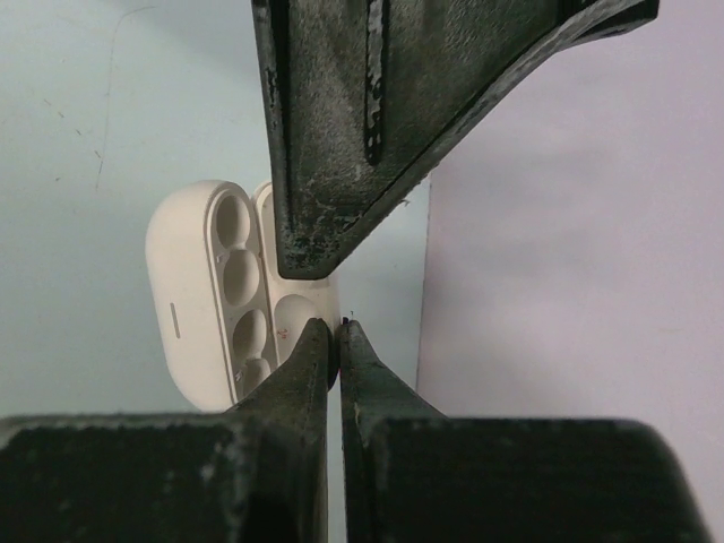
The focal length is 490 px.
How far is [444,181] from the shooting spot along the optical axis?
64.3 centimetres

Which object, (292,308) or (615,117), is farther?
(615,117)

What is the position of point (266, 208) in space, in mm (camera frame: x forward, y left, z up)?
(135, 27, 18)

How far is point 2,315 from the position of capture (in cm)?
30.3

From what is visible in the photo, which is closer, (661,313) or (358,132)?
(358,132)

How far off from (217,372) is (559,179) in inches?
19.63

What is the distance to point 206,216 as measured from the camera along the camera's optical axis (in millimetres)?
117

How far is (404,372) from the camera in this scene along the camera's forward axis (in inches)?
23.03

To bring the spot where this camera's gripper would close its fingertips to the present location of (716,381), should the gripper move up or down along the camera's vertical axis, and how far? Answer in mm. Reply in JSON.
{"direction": "down", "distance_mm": 73}

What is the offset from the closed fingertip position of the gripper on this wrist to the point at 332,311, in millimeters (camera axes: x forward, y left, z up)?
(-12, 0, 6)

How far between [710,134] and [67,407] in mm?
575

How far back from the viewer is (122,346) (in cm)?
35.5

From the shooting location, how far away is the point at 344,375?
0.100 metres

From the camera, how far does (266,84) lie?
102 mm

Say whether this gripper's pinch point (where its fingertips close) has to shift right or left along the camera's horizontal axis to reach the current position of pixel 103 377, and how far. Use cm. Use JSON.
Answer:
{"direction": "left", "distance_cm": 18.1}

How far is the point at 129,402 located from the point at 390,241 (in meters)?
0.337

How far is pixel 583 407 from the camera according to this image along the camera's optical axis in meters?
0.476

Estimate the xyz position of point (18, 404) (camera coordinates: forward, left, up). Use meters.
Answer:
(0.306, 0.226, -0.088)

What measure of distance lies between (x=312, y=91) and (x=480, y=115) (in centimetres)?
3.6

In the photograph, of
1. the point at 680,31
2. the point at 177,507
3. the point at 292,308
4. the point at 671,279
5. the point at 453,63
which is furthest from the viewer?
the point at 680,31

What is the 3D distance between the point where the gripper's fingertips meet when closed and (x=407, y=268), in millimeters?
457

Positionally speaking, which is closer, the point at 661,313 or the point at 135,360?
the point at 135,360

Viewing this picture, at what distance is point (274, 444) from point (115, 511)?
0.011m

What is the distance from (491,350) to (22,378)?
17.41 inches

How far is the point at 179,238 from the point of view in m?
0.117

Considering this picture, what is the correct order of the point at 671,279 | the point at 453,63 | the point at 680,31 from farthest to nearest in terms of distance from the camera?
the point at 680,31 > the point at 671,279 > the point at 453,63

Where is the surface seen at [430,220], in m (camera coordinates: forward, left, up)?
(0.642, -0.088, 0.067)
